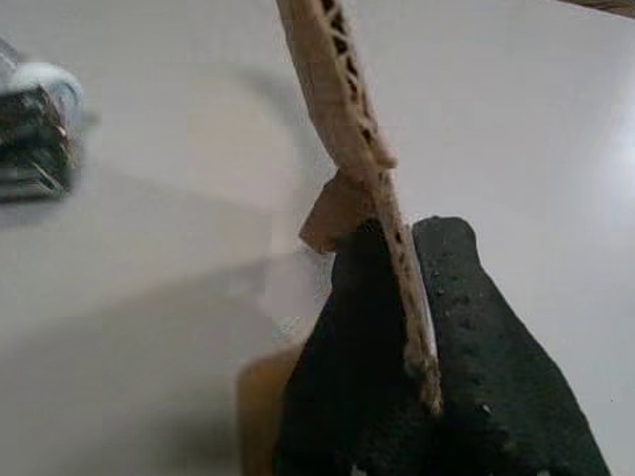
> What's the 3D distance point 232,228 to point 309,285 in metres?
Looks like 0.039 metres.
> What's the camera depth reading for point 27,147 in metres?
About 0.208 metres from the camera.
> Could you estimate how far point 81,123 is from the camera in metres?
That's 0.245 metres.
